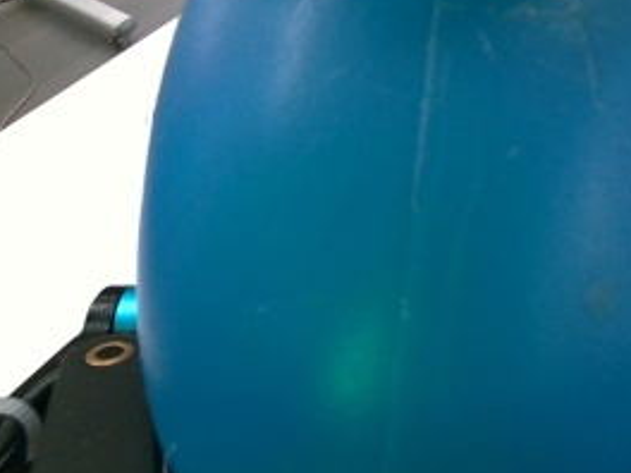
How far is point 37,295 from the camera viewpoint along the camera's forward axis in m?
0.23

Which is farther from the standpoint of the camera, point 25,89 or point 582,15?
point 25,89

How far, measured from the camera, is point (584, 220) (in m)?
0.05

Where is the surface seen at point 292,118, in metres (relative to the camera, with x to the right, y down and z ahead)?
(-0.002, -0.012, 0.055)

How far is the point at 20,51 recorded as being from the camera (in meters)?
1.52

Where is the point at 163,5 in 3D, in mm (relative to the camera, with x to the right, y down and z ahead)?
(-466, -713, 1648)

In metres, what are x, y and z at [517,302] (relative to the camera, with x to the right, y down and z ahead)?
(0.021, 0.007, 0.054)

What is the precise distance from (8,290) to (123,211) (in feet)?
0.19

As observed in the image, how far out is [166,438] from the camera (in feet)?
0.21

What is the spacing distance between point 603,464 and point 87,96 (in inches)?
13.98

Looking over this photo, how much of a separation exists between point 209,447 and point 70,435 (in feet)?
0.05

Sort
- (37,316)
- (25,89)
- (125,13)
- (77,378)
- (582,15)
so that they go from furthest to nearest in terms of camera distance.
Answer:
(125,13) → (25,89) → (37,316) → (77,378) → (582,15)

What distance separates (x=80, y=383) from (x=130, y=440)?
0.02m

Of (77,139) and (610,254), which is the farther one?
(77,139)

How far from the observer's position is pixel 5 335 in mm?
218

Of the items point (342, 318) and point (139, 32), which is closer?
point (342, 318)

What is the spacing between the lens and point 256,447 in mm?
60

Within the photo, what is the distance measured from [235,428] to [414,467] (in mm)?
21

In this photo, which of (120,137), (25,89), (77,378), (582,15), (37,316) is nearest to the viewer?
(582,15)

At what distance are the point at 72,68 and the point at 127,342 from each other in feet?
5.25

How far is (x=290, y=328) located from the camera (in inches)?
2.26

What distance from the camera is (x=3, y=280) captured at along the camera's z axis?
23.4 cm

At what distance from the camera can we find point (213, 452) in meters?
0.06
